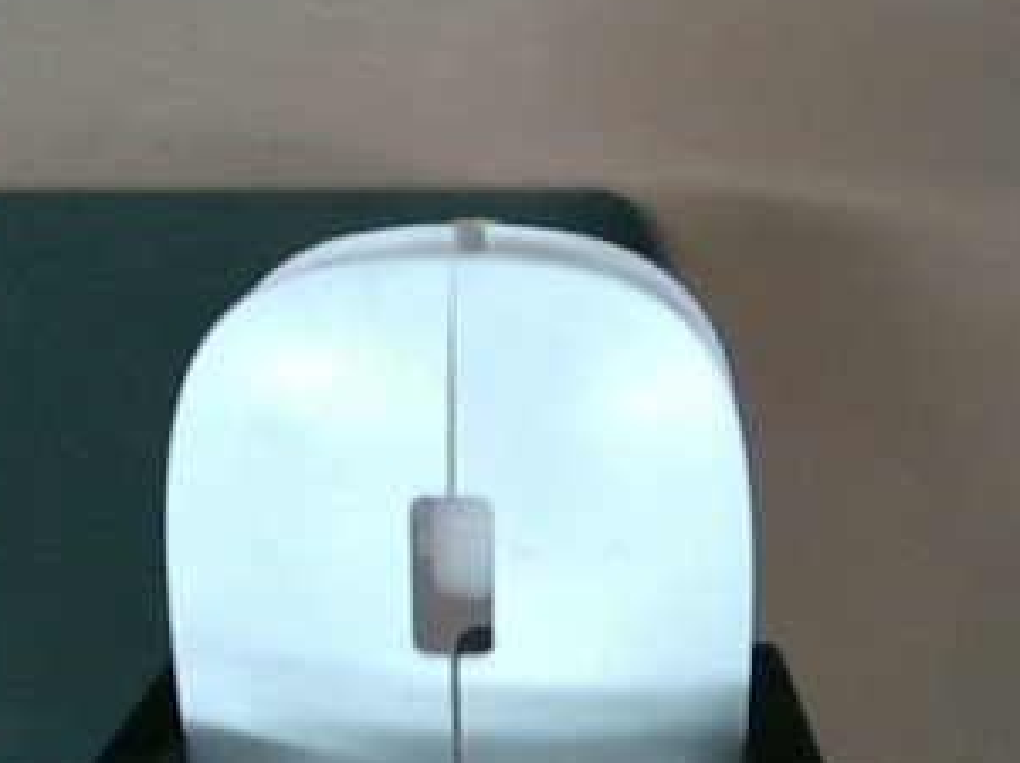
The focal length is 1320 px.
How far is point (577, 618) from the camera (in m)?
0.126
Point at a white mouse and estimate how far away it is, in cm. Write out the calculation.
Location: (462, 493)
Endpoints: (174, 637), (750, 637)
Apparent span = 750 - 174 = 576 px
True span ~ 5.6 cm
Distance = focal length * true span / apparent span = 1320 * 5.6 / 576 = 12.8 cm
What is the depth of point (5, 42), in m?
0.199
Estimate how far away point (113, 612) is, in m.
0.216
